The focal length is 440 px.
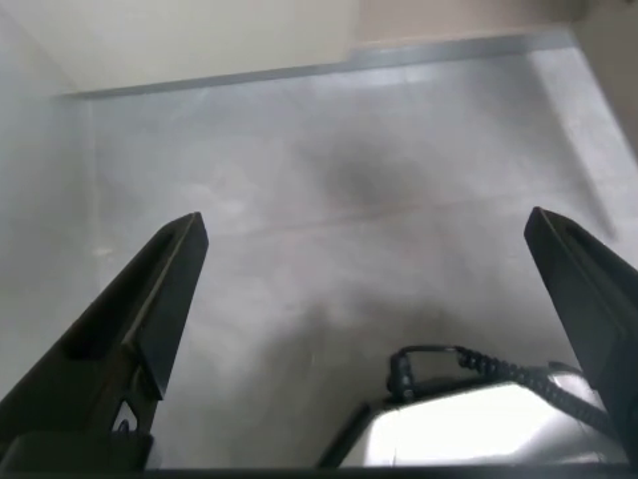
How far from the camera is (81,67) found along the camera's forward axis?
55.9cm

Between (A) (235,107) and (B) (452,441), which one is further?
(A) (235,107)

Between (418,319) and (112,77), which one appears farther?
(418,319)

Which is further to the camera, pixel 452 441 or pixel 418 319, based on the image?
pixel 418 319

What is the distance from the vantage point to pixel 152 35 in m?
0.526

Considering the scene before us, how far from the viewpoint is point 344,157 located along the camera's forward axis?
2.489ft

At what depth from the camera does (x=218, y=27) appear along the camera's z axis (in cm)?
53.4

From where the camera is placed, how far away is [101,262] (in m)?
0.699

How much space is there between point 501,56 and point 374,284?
499 mm

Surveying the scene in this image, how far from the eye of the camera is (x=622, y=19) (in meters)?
0.610

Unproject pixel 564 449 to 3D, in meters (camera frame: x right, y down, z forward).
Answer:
(0.262, 0.224, 0.448)

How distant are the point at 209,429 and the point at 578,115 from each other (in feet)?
2.790

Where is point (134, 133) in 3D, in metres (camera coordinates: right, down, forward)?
(-0.310, -0.179, 0.746)

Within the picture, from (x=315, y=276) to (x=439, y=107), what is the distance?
38.0 cm

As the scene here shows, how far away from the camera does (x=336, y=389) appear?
2.242 ft

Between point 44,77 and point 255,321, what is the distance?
1.441ft

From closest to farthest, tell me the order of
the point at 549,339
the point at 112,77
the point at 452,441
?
the point at 452,441 → the point at 112,77 → the point at 549,339

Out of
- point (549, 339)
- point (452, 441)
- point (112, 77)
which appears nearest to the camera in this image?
point (452, 441)

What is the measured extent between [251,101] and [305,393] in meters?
0.498

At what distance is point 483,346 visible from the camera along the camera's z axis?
2.278 ft

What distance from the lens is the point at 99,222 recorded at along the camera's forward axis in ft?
2.332

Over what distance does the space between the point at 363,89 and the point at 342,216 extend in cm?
23.5

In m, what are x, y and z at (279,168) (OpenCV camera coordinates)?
(-0.067, -0.122, 0.750)
